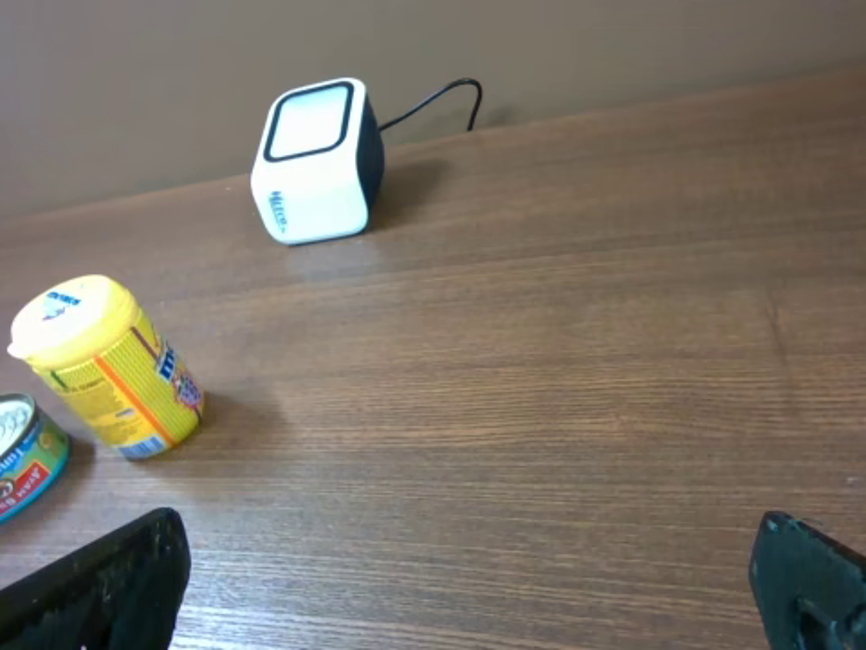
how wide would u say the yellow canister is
2.2 in
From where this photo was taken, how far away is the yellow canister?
10.9 in
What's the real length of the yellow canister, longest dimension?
4.0 in
